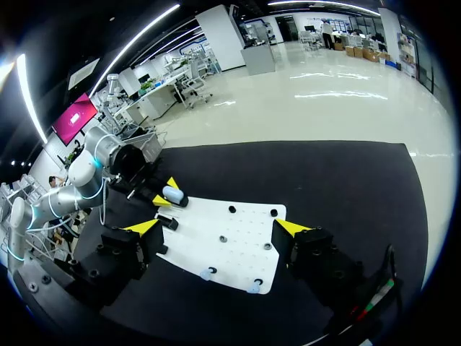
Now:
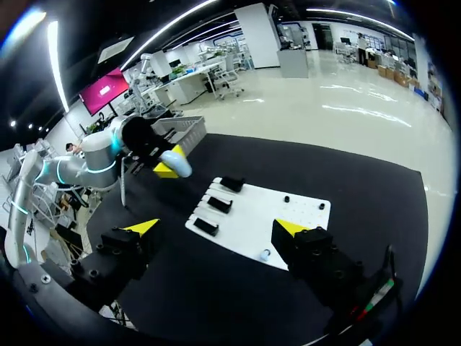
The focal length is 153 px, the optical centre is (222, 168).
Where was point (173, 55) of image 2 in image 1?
[141, 70]
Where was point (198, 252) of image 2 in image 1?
[156, 271]
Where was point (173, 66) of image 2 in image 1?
[143, 81]
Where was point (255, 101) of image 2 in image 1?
[224, 104]
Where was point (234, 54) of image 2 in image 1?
[200, 60]
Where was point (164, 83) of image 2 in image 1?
[134, 100]
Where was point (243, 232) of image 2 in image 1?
[191, 250]
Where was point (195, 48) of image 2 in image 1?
[162, 59]
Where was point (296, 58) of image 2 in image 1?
[260, 53]
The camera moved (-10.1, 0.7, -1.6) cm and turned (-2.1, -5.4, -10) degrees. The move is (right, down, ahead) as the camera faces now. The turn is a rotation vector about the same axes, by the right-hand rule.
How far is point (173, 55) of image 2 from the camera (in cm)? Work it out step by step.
In image 1: (141, 70)
Lens distortion: too large to triangulate
Depth: about 475.6 cm
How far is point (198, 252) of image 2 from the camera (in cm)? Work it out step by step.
In image 1: (156, 271)
Lens distortion: too large to triangulate
Depth: about 28.7 cm
